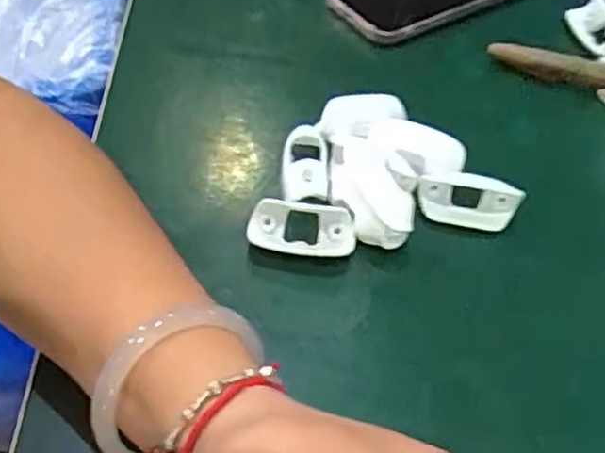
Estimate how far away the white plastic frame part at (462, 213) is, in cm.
36.6
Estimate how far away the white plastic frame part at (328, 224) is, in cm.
34.6
